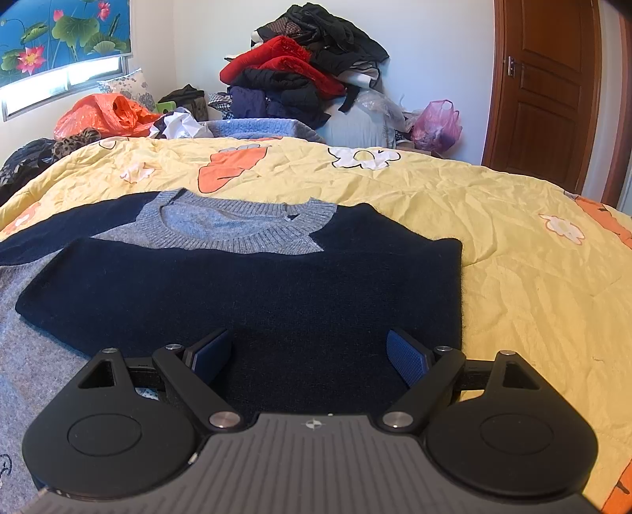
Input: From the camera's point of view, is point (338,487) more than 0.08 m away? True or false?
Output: False
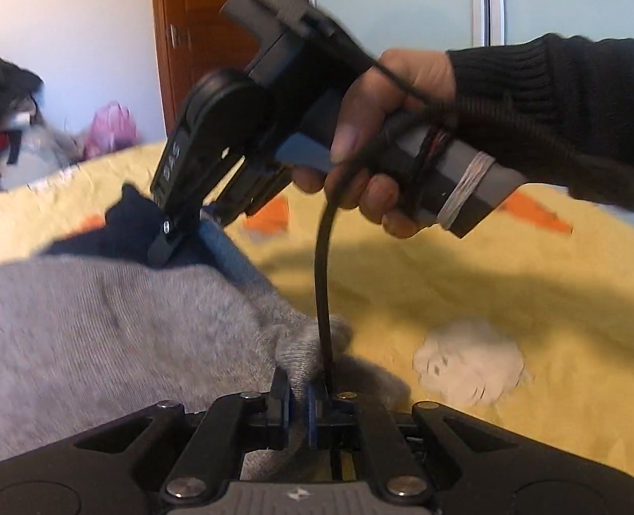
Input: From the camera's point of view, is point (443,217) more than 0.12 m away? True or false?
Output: True
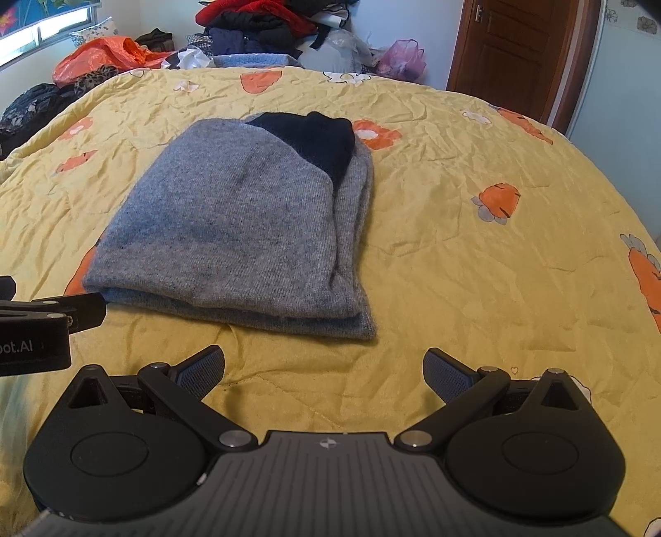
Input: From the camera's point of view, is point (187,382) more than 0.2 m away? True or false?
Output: False
